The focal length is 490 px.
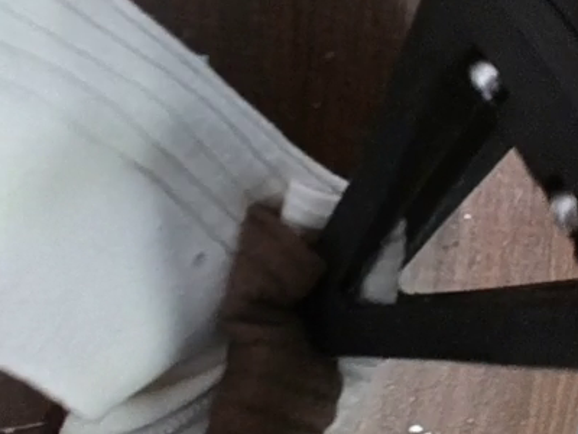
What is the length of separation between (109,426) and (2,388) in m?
0.03

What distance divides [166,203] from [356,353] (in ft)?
0.16

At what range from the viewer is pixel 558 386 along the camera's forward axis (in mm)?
182

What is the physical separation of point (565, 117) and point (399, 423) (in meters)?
0.11

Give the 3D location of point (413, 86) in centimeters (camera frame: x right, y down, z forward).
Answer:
(1.9, -2.0, 7.1)

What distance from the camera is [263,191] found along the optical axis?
4.13 inches

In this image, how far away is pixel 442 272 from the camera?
13.7 centimetres

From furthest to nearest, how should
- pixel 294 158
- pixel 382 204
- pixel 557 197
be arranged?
pixel 294 158 → pixel 382 204 → pixel 557 197

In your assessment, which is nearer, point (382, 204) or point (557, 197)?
point (557, 197)

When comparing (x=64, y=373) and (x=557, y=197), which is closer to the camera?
(x=557, y=197)

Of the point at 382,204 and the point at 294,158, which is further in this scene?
the point at 294,158

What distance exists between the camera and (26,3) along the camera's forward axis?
0.08 m

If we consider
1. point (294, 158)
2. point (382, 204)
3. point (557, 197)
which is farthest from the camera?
point (294, 158)

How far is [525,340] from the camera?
0.06 meters

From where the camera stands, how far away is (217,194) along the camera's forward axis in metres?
0.10

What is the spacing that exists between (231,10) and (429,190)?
5.8cm

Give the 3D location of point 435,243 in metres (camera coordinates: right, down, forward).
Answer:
(0.042, 0.008, 0.135)

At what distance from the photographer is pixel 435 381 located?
142 mm

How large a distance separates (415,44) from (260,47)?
45mm

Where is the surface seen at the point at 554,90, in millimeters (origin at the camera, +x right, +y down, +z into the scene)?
(32, -15, 51)

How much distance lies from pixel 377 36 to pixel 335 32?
0.043 feet

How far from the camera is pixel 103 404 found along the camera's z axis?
93mm

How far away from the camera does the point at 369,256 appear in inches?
3.64
